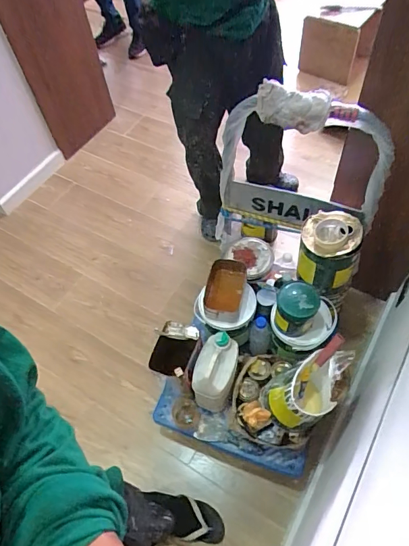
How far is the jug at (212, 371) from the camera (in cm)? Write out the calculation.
Edge pixels: (224, 331), (203, 409)
Actual size ~ 22.8 cm
Apparent size = sqrt((224 - 203)**2 + (409 - 331)**2) = 81 px
Focal length ~ 410 px
Distance = focal length * actual size / apparent size = 410 * 22.8 / 81 = 115.4 cm
